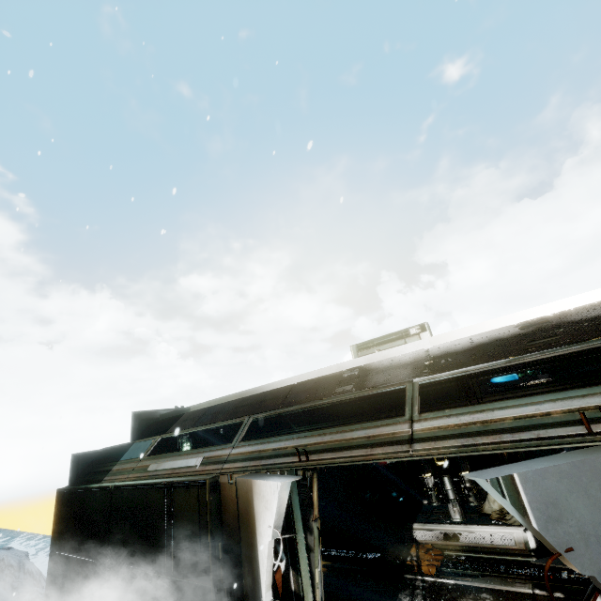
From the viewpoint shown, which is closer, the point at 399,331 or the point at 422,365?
the point at 422,365

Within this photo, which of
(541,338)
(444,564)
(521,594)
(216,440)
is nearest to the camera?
(541,338)

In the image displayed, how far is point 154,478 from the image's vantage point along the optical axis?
655cm

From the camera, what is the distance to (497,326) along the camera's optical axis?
5762mm

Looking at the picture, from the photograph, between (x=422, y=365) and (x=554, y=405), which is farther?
(x=422, y=365)

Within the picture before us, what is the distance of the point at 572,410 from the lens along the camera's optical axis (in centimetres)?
303

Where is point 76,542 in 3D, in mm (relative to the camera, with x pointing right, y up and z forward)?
(-5651, -6101, 7582)

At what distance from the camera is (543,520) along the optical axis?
2.13 meters

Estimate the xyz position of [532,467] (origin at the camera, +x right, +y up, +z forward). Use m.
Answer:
(1.79, -1.28, 2.31)

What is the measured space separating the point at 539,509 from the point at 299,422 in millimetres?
10990

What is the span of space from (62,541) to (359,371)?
9.19 metres

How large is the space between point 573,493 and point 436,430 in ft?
5.08

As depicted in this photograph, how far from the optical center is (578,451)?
2545 mm

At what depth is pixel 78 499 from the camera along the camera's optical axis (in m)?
8.00

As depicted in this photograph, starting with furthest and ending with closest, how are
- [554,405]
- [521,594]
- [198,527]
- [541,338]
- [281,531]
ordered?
[521,594] → [198,527] → [541,338] → [281,531] → [554,405]

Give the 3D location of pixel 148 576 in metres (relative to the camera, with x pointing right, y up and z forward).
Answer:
(-2.85, -5.18, 5.64)

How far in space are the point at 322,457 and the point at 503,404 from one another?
2.48 metres

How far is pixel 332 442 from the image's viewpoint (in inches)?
177

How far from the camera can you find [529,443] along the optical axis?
3010 millimetres

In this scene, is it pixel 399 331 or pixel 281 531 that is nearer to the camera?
pixel 281 531

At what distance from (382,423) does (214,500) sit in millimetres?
3314

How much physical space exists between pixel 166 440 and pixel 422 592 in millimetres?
9616

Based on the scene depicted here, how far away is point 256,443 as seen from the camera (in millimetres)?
5547
